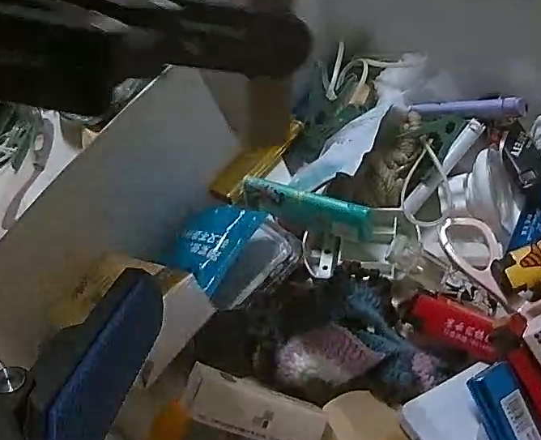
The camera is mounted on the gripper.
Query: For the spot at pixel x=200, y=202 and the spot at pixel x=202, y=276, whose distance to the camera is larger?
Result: spot at pixel x=200, y=202
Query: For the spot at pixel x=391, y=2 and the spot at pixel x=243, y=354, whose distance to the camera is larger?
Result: spot at pixel x=391, y=2
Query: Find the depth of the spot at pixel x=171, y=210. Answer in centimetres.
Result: 29.3
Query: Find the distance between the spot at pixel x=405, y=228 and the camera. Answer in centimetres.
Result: 26.8
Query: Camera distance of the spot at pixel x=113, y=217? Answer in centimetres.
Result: 25.6
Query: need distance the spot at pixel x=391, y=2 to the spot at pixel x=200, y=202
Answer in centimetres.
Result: 18.3
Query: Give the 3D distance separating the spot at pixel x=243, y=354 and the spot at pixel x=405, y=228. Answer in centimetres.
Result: 11.1
